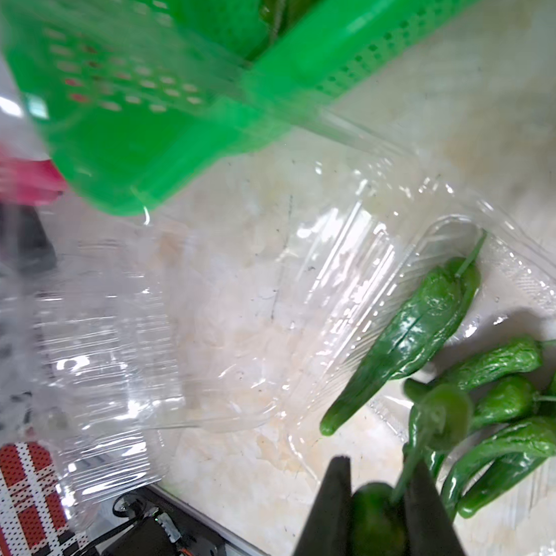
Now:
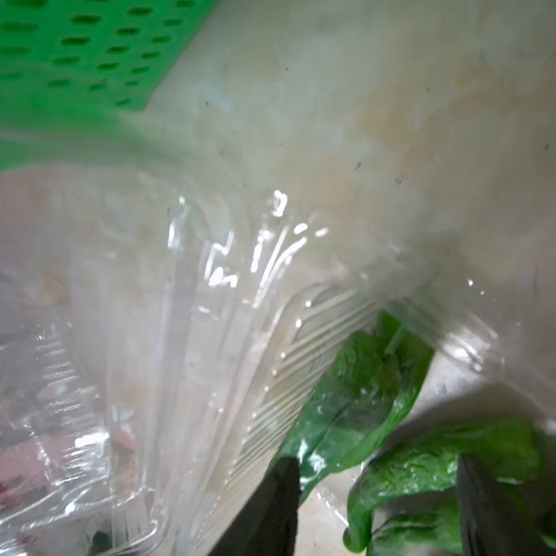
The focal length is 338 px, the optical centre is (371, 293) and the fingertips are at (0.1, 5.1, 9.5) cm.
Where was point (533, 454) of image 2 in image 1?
[536, 353]
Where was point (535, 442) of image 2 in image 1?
[537, 346]
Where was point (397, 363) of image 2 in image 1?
[460, 284]
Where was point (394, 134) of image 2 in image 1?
[462, 158]
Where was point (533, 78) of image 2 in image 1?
[545, 136]
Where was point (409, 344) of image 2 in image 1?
[468, 273]
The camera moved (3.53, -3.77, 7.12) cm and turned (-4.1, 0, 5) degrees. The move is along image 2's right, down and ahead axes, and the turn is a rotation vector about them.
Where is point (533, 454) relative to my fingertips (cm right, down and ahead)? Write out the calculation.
In image 1: (536, 353)
Lens distortion: small
Corrected for the turn = (536, 353) rotated by (4.1, 0, -5) degrees = (538, 314)
Shift in y = 314 − 454 = -140 px
Pixels from centre = 314 − 293 = 21 px
Depth = (focal length × move down − pixels from centre × move ahead) / shift = (338 × (-3.77) − 21 × 7.12) / (-140) = (-1274.26 − 149.52) / (-140) = -1423.78 / (-140) = 10.2 cm
Right of the camera ≈ 4.8 cm
Down from the camera ≈ 4.5 cm
Offset = (right, down, depth) − fingertips = (4.8, 4.5, 10.2) − (0.1, 5.1, 9.5) = (4.7, -0.6, 0.7) cm
Between the fingers? maybe
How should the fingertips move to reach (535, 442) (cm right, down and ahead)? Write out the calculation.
In image 1: (537, 346)
Lens distortion: small
Corrected for the turn = (537, 346) rotated by (4.1, 0, -5) degrees = (539, 307)
Shift in y = 307 − 442 = -135 px
Pixels from centre = 307 − 293 = 14 px
Depth = (focal length × move down − pixels from centre × move ahead) / shift = (338 × (-3.77) − 14 × 7.12) / (-135) = (-1274.26 − 99.68) / (-135) = -1373.94 / (-135) = 10.2 cm
Right of the camera ≈ 4.9 cm
Down from the camera ≈ 4.2 cm
Offset = (right, down, depth) − fingertips = (4.9, 4.2, 10.2) − (0.1, 5.1, 9.5) = (4.8, -0.9, 0.7) cm
Between the fingers? maybe
